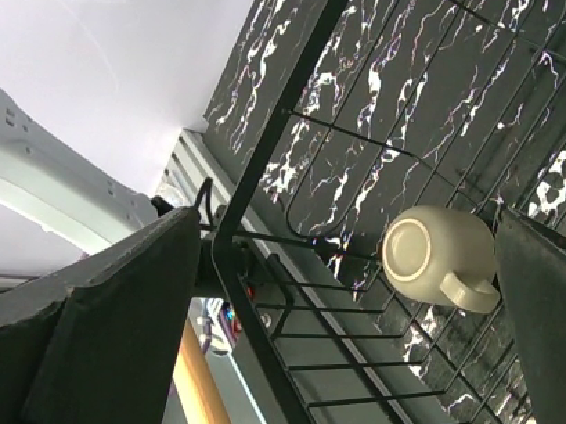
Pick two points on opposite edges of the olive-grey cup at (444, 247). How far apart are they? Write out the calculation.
Real span ≈ 6.0 cm
Edges: (434, 304), (452, 210)
Span in pixels = √((452 - 434)² + (304 - 210)²) = 96 px
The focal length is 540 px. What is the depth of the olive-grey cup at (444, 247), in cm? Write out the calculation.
Depth = focal length · real span / span in pixels = 540 · 6.0 / 96 = 33.8 cm
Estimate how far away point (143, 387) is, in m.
0.109
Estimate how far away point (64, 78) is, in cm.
72.4
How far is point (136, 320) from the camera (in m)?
0.106
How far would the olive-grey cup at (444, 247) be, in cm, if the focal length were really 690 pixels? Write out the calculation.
Depth = focal length · real span / span in pixels = 690 · 6.0 / 96 = 43.1 cm
